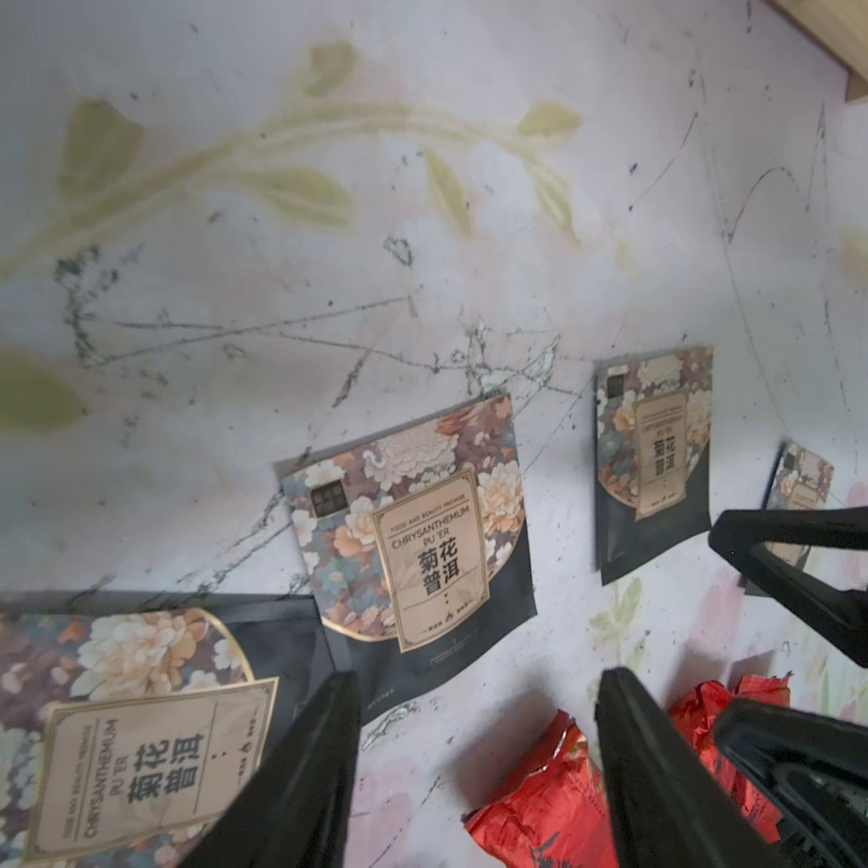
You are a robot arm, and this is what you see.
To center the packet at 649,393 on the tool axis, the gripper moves 2.9 in right and 0.1 in up.
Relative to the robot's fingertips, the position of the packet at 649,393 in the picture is higher.
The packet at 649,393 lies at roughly 8.3 in from the camera.
